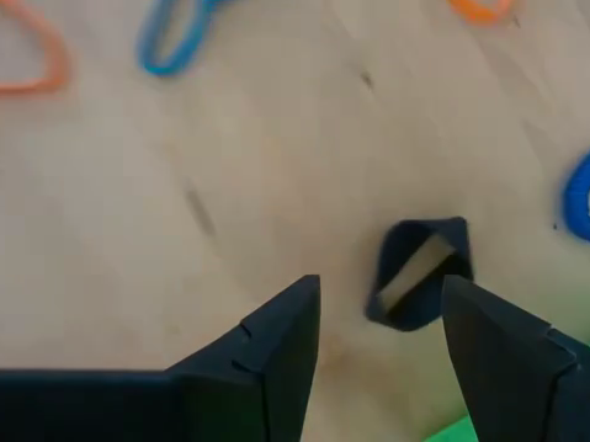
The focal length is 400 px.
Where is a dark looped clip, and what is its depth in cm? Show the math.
Location: (415, 310)
Endpoints: (410, 330), (437, 219)
Apparent span = √((437 - 410)² + (330 - 219)²) = 114 px
Actual span ≈ 4.7 cm
Distance from the camera = focal length × actual span / apparent span = 400 × 4.7 / 114 = 16.5 cm
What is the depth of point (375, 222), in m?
0.171
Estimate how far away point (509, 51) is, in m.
0.170
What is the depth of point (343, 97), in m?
0.166
